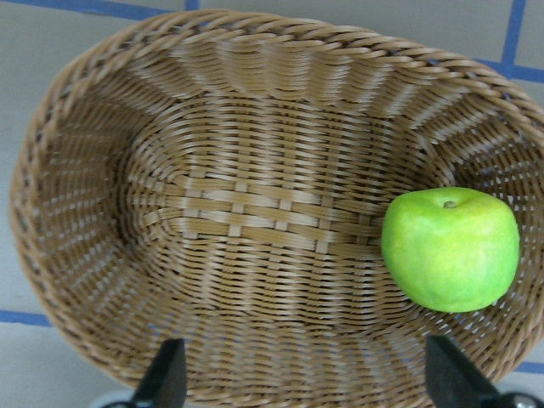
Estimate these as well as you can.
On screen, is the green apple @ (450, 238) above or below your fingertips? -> above
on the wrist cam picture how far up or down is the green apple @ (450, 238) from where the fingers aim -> up 1.1 inches
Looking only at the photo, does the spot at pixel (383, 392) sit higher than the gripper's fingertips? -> no
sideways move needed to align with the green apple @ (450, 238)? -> right 3.7 inches
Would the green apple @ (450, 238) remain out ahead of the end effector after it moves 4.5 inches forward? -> no
